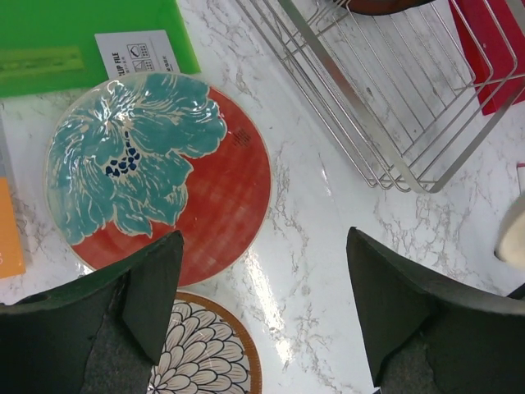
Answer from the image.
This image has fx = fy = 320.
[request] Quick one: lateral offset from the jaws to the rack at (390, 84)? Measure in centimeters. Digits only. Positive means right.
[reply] 18.3
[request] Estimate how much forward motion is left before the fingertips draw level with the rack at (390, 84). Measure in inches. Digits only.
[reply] 13.6
